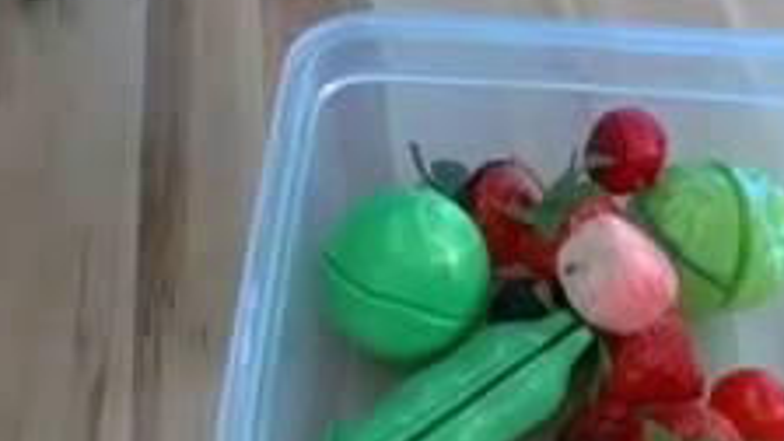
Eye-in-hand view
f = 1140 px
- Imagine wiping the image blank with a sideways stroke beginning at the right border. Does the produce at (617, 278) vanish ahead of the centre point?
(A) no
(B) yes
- B
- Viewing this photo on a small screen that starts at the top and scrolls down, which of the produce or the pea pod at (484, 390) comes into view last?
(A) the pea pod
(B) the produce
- A
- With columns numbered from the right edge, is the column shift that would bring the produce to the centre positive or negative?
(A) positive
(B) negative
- A
